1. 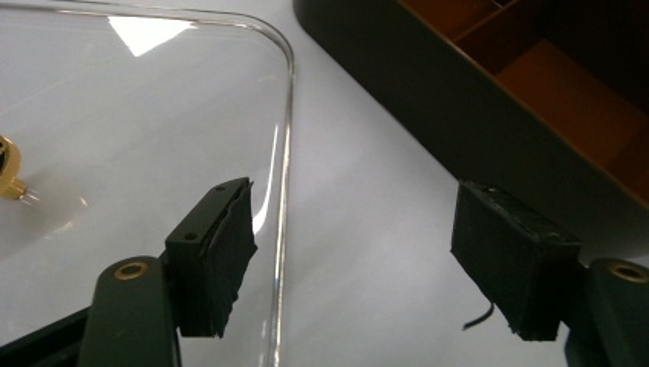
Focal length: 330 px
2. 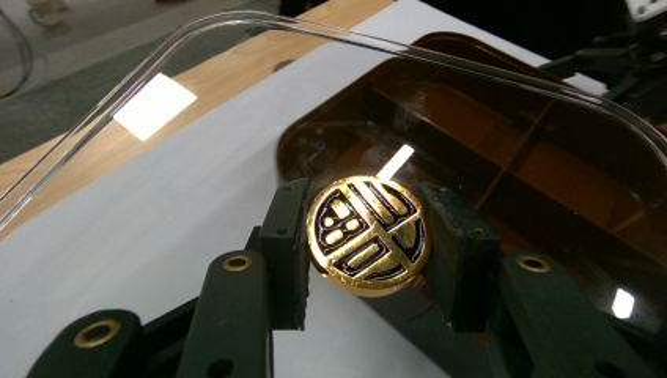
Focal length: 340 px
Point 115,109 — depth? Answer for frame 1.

18.4 cm

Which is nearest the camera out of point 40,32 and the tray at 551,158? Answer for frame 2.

the tray at 551,158

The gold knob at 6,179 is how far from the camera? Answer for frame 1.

13.2 cm

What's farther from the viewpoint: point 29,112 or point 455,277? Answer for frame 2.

point 29,112

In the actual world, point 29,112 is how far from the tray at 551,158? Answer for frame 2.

156.7 cm

